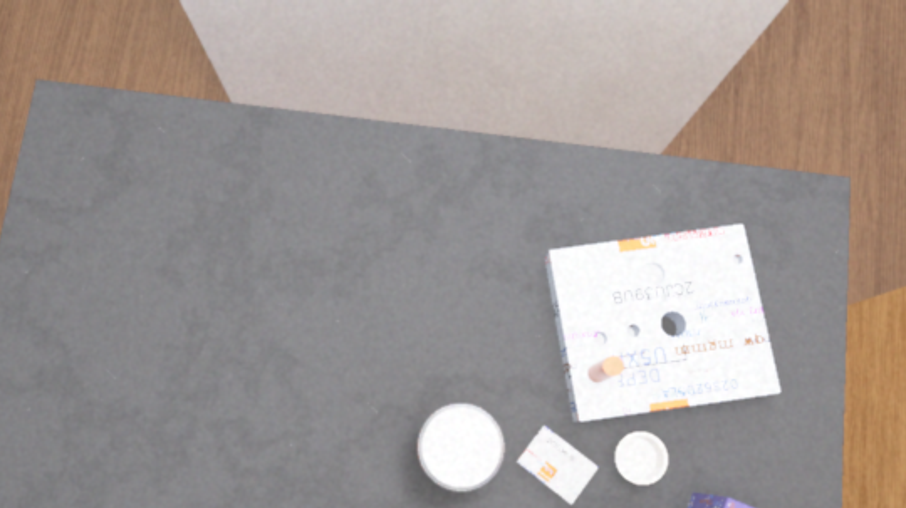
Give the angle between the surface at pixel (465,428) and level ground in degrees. 0
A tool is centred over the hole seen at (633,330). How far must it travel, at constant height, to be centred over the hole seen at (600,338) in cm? 3
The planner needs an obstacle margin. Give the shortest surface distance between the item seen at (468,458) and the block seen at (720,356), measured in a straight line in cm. 8
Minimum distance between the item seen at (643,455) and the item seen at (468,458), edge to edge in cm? 12
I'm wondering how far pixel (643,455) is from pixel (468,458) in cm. 21
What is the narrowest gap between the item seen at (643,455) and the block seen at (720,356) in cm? 2
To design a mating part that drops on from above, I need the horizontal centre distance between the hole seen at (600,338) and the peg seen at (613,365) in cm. 3
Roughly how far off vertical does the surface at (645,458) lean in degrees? 89
